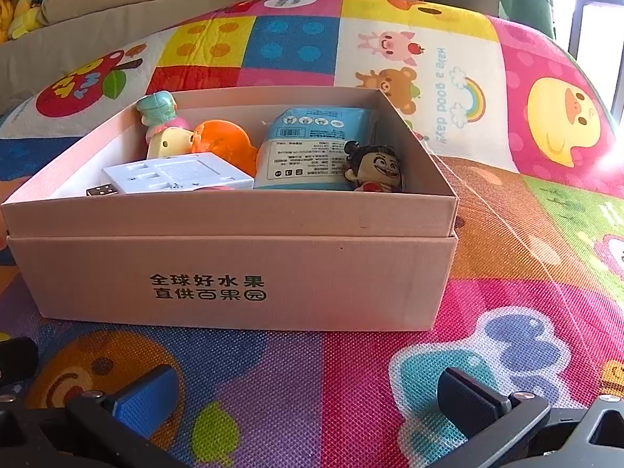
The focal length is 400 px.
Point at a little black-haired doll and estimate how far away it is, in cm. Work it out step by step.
Location: (374, 170)
Edge pixels: (345, 165), (400, 167)
Span in the image = sqrt((400 - 345)^2 + (167 - 165)^2) = 55 px
Actual span ≈ 3.1 cm
Depth = focal length * actual span / span in the image = 400 * 3.1 / 55 = 22.5 cm
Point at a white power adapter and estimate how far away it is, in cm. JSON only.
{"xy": [180, 175], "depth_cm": 20.6}
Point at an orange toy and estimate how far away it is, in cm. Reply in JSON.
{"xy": [222, 140], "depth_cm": 24.8}
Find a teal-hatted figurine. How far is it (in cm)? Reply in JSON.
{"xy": [158, 122], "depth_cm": 26.6}
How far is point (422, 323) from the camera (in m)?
0.172
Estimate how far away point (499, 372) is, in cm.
15.6
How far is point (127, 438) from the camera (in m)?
0.068
